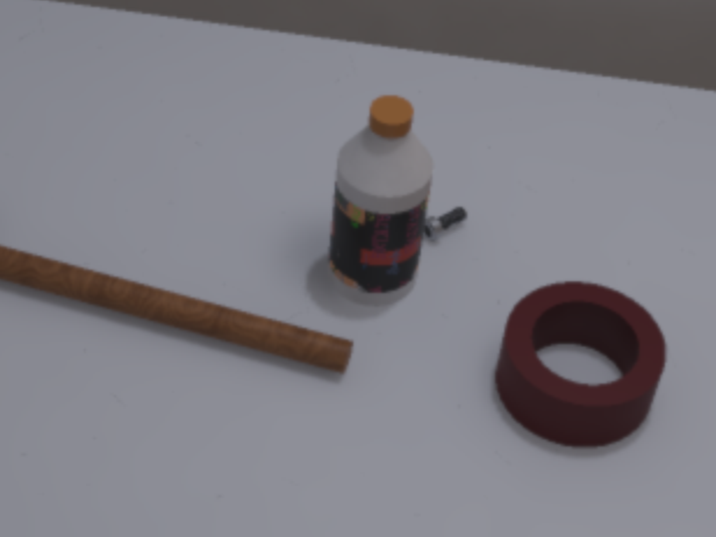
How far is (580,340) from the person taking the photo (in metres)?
1.205

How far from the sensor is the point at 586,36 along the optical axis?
150.1 centimetres

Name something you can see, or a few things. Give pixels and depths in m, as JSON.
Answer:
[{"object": "hammer", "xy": [101, 289], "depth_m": 1.181}, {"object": "bottle", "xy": [380, 208], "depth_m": 1.143}]

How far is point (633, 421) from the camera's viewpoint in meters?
1.143

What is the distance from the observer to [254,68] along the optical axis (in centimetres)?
139.2

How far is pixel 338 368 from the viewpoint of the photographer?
3.805 ft

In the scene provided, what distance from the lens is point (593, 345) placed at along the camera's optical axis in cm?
120.4

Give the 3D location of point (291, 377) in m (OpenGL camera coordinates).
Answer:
(-0.048, -0.079, -1.168)

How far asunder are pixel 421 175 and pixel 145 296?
0.718 ft

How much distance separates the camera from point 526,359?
3.719 feet

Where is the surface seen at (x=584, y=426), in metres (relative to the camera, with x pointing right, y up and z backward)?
(0.156, -0.109, -1.127)

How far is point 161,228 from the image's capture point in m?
1.258
